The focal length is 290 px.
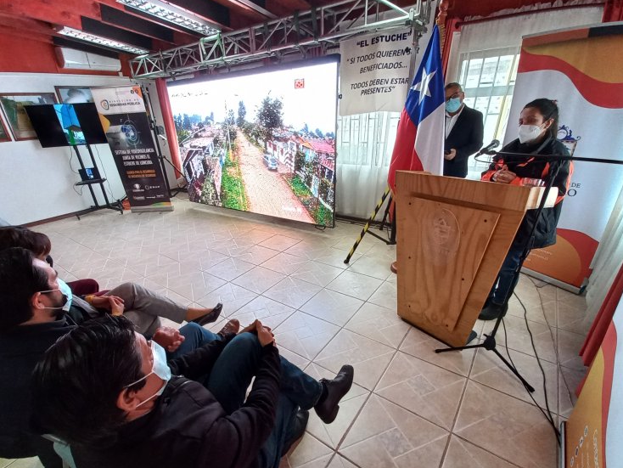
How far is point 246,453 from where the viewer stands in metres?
0.75

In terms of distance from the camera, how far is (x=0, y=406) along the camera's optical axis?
0.92 meters

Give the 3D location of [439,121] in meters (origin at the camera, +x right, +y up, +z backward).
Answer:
(1.03, 0.91, -2.55)

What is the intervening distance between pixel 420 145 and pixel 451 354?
1708 millimetres

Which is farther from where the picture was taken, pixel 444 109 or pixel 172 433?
pixel 444 109

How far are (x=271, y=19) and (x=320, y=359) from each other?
171 inches

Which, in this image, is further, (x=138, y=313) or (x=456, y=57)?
(x=456, y=57)

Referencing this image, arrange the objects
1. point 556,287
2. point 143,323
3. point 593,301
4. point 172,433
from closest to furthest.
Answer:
point 172,433 < point 143,323 < point 593,301 < point 556,287

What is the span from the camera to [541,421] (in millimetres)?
1603

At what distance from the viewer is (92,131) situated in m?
5.13

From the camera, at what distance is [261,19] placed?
13.8 feet

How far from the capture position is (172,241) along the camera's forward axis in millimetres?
4047

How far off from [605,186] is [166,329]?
3.45 m

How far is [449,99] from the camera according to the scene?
3.03 meters

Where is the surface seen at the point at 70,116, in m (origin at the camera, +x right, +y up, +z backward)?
(-4.36, 2.08, -4.89)

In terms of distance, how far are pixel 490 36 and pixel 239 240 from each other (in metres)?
3.59

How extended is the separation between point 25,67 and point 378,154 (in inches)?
236

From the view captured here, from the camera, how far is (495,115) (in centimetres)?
338

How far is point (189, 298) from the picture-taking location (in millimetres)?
2651

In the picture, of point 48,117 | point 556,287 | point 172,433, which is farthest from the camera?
point 48,117

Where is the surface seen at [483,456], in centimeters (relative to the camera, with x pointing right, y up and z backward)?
(84, -111, -142)

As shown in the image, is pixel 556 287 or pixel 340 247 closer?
pixel 556 287

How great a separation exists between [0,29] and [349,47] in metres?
5.29
